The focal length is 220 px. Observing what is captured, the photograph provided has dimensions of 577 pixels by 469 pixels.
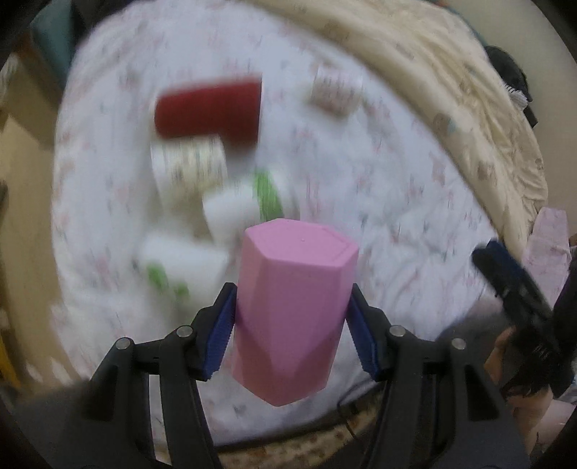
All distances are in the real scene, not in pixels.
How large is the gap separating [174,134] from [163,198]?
3.06 inches

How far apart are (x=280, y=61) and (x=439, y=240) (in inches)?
16.37

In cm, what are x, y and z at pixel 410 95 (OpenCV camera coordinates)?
(24.0, -27.1, 33.5)

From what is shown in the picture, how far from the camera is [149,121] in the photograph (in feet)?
0.74

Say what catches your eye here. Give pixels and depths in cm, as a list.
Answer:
- pink faceted plastic cup (294, 310): 8.8 cm
- dark red ribbed paper cup (209, 110): 18.9 cm
- cream patterned cup (189, 164): 18.4 cm
- white flowered sheet (397, 202): 31.4 cm
- small white patterned paper cup (337, 90): 26.9 cm

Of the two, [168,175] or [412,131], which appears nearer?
[168,175]

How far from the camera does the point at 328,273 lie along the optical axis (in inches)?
3.50

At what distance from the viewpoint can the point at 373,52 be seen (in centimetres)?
30.9

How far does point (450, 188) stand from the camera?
344 millimetres

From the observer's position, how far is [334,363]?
23.0 centimetres

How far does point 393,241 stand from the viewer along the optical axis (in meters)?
0.30

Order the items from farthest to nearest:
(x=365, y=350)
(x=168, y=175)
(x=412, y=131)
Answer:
(x=412, y=131) > (x=168, y=175) > (x=365, y=350)

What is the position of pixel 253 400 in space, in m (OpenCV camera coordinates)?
(-0.043, 0.198, 0.203)

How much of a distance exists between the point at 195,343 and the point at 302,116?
314 mm

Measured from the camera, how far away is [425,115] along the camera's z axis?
1.129 feet

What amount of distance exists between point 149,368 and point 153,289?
0.17 m

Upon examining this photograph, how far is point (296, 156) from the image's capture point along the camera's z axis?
11.03 inches

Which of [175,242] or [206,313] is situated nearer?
[206,313]
